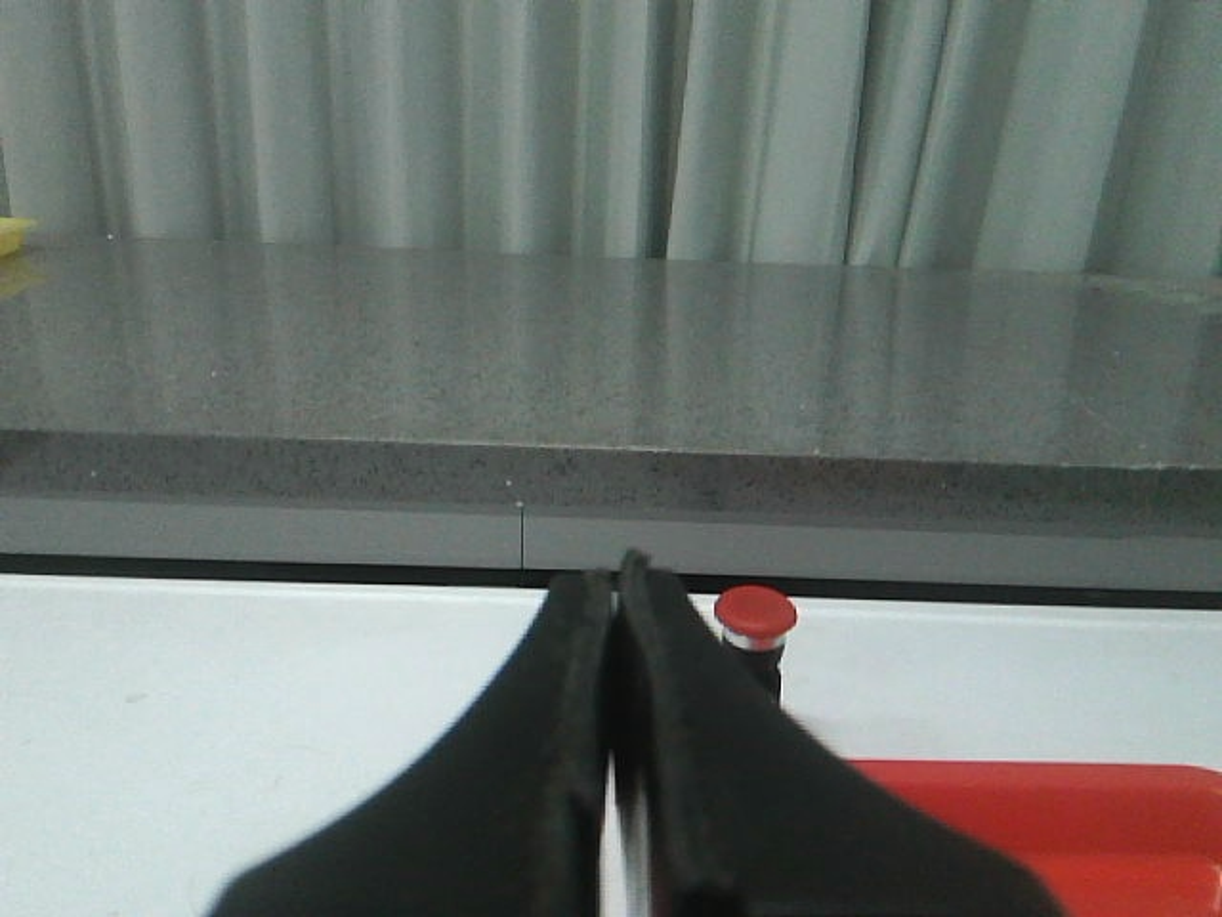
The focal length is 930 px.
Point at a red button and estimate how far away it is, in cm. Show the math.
Location: (757, 612)
Edges: (715, 612), (795, 612)
Apparent span = 795 - 715 = 80 px
Physical span ≈ 3.7 cm
Distance from the camera = focal length * physical span / apparent span = 930 * 3.7 / 80 = 43.0 cm
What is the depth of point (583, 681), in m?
0.092
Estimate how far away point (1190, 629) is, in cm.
56.4
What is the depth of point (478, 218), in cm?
113.1
